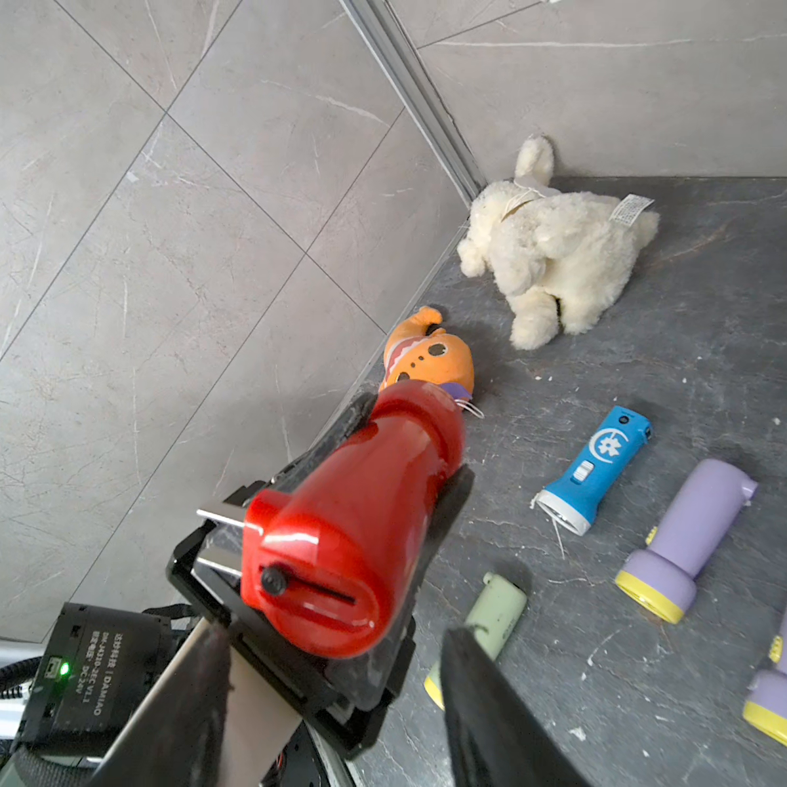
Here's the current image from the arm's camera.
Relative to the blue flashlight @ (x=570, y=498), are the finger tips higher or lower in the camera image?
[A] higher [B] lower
B
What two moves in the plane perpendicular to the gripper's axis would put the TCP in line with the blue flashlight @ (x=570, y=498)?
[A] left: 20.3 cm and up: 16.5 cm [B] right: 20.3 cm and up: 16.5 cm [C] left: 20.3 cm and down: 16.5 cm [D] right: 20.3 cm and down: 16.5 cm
D
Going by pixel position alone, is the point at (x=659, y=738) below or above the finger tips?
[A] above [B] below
B
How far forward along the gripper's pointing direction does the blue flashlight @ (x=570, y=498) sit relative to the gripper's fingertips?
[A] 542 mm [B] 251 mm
B
